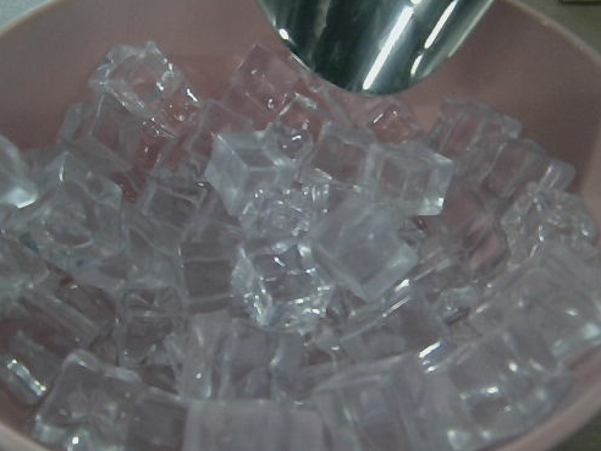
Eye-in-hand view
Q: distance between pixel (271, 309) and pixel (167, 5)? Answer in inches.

5.0 inches.

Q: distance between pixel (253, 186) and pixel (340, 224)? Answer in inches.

1.3 inches.

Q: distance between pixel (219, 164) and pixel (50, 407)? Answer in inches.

4.1 inches.

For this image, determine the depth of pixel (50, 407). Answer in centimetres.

11.8 centimetres.

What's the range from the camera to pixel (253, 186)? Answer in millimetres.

189 millimetres.

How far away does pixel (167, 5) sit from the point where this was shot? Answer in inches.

8.5 inches.

